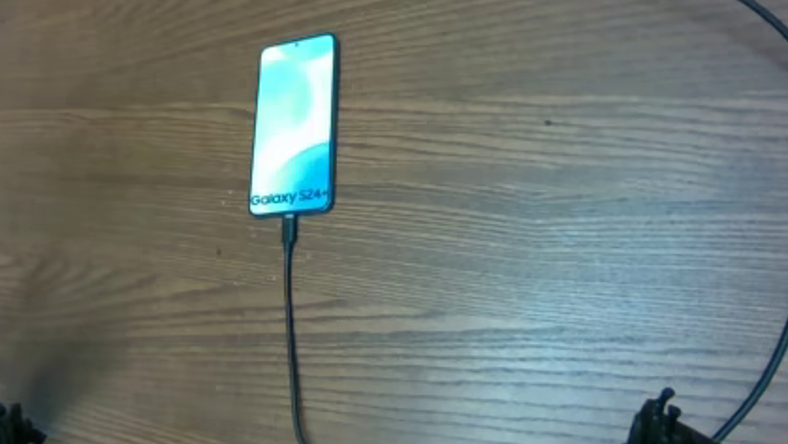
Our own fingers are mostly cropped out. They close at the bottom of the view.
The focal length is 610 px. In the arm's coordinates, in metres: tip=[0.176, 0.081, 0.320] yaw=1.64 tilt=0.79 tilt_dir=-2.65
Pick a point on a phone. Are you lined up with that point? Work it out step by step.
Phone: at (292, 174)
Where the gripper would land if it went straight down: (530, 401)
Gap right in the image ≈ -0.174 m
Gap up in the image ≈ 0.176 m
Image right, in the arm's axes = (cos(yaw), sin(yaw)) = (cos(1.64), sin(1.64)) = (-0.069, 0.998)
Image up, in the arm's axes = (-sin(yaw), cos(yaw)) = (-0.998, -0.069)
Move = gap right × image right + gap up × image up = -0.174 × (-0.069, 0.998) + 0.176 × (-0.998, -0.069) = (-0.164, -0.186) m
New position = tip + move = (0.176, 0.081) + (-0.164, -0.186) = (0.012, -0.105) m
Distance to move = √((-0.164)² + (-0.186)²) = 0.248 m
Lined up (within 0.02 m)? 0.248 ≥ 0.02, so no
